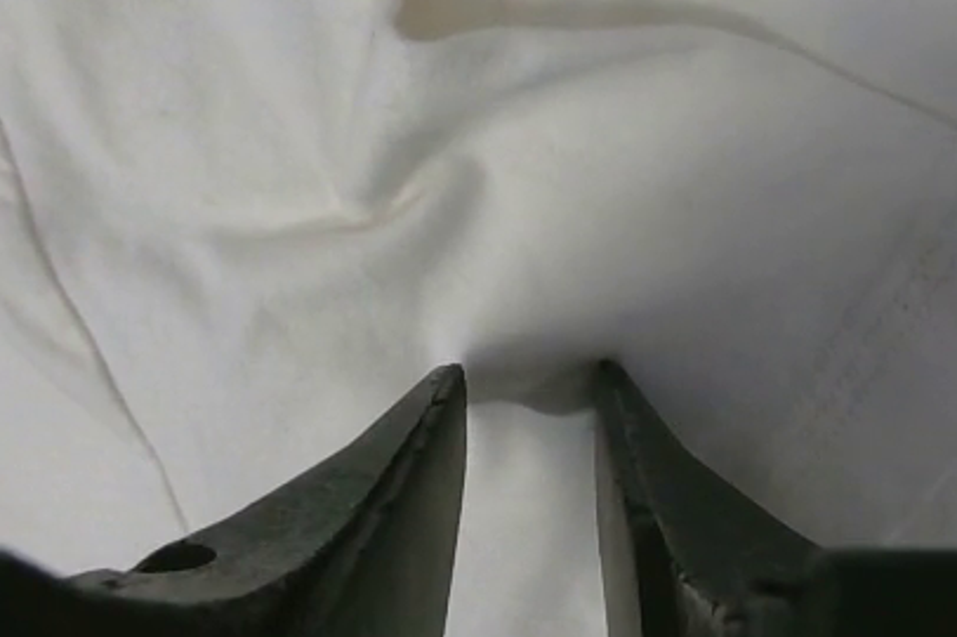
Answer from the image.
Does reaching the white cloth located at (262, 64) mean moving the hand left or right?
a: right b: left
b
If the gripper moves 2.8 in in the direction it points, is it still short of the white cloth, or not?
a: Yes b: No
b
